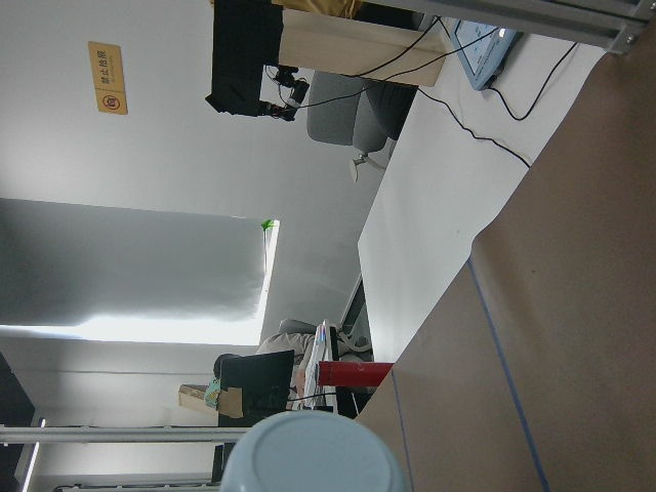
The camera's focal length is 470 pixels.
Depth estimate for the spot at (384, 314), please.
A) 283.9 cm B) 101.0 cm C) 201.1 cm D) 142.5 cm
D
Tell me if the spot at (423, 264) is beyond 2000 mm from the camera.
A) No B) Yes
A
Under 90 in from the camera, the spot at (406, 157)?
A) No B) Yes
B
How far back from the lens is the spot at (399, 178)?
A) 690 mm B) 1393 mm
B
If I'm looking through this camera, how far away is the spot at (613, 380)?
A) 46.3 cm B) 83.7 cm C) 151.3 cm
A
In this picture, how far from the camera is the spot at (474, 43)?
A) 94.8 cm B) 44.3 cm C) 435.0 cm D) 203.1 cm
A
